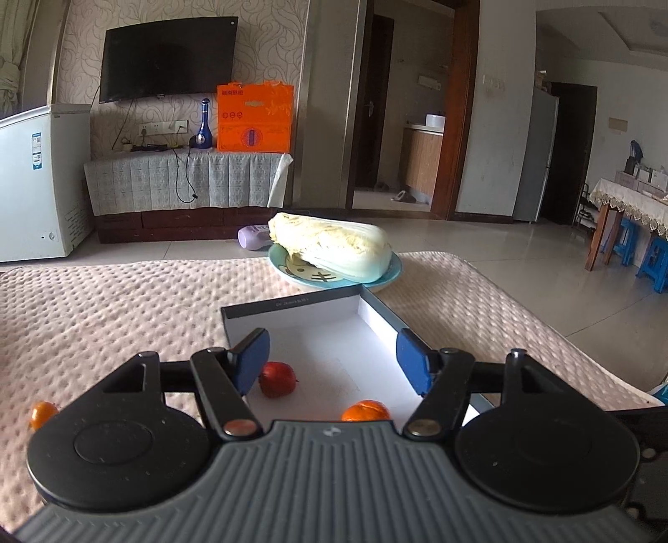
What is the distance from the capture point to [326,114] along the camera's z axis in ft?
6.455

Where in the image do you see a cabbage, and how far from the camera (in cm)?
[334,244], 44.4 cm

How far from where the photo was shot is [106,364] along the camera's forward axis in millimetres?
257

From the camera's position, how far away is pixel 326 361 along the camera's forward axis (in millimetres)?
313

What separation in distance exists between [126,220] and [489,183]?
2945 mm

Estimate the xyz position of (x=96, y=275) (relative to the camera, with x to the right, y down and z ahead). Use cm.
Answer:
(-38.8, 2.2, 40.5)

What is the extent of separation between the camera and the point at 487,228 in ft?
8.804

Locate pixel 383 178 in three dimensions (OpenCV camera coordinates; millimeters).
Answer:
(590, -987, 3583)

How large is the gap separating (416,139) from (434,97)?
0.726 meters

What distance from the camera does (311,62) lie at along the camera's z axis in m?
1.792

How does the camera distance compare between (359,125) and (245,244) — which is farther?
(359,125)

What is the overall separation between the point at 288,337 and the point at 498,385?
0.276 metres

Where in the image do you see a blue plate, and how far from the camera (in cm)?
(380, 282), 44.6 cm

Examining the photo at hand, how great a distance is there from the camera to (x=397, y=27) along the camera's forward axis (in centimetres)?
279.1

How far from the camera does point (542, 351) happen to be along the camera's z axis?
34.1 cm

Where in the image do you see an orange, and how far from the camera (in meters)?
(365, 410), 0.220 meters

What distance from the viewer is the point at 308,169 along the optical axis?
6.891 feet

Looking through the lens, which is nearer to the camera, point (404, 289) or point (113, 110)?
point (404, 289)

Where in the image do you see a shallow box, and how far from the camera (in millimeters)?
(378, 326), 359 millimeters

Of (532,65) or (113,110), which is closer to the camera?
(113,110)

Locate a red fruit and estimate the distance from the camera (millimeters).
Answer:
(276,379), 250 millimeters

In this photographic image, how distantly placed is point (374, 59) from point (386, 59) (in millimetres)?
147
